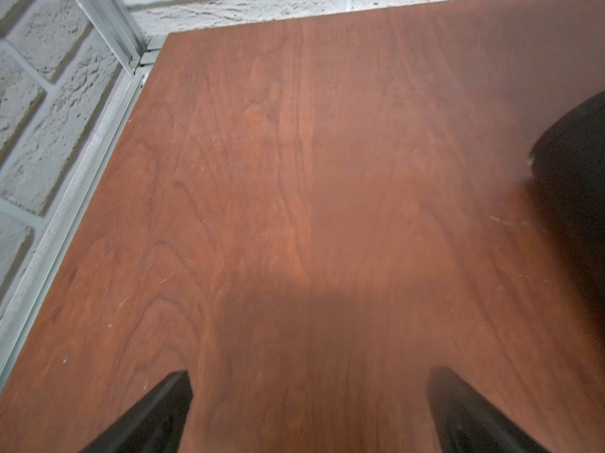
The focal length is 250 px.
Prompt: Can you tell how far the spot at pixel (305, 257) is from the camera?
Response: around 17 cm

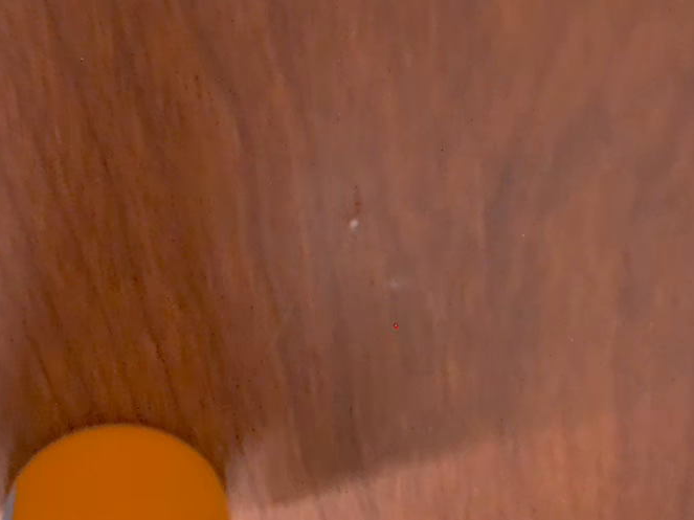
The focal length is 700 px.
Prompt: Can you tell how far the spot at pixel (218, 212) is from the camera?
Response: around 9 cm

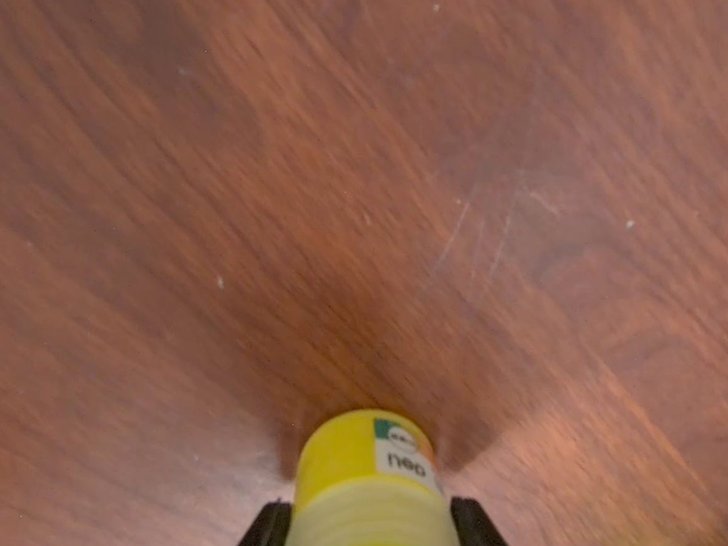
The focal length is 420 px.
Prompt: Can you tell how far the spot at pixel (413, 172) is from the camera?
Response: around 8 cm

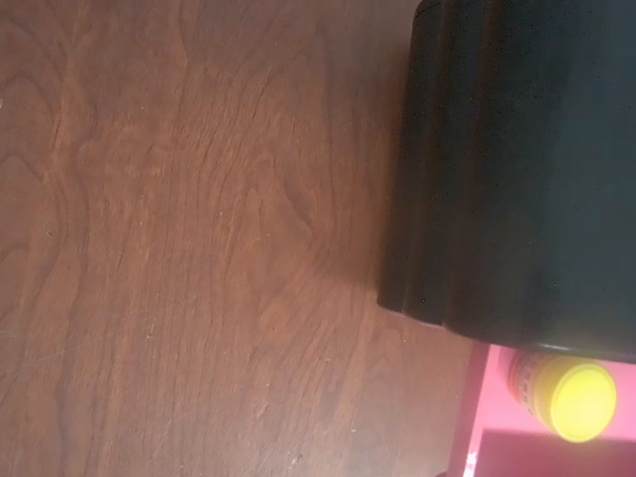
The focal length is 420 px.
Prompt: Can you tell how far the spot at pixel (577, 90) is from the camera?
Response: around 14 cm

